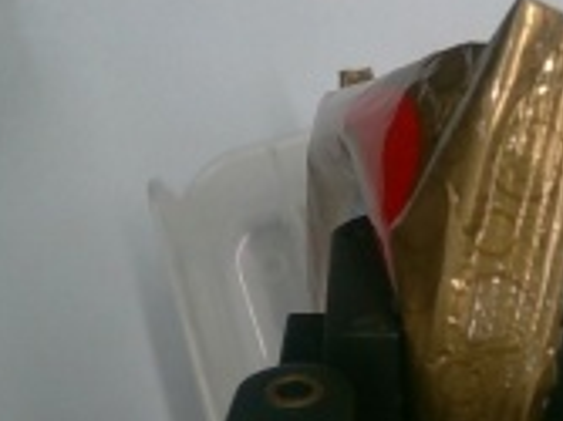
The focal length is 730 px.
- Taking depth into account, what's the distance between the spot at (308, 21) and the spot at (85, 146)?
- Around 11.0 centimeters, point to point.
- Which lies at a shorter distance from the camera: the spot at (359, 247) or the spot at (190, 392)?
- Going with the spot at (359, 247).
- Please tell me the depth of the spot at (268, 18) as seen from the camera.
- Its depth is about 33.3 centimeters.
